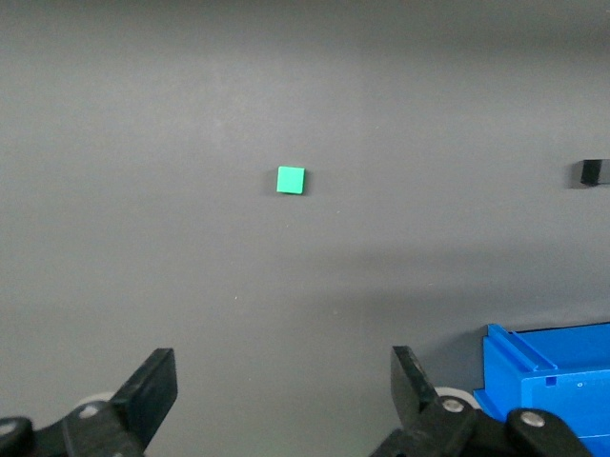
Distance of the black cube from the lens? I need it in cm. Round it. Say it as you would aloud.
fifty-three centimetres
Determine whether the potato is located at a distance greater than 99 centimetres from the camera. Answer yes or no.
no potato in this image
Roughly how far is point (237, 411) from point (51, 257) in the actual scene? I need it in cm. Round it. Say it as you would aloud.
thirty-nine centimetres
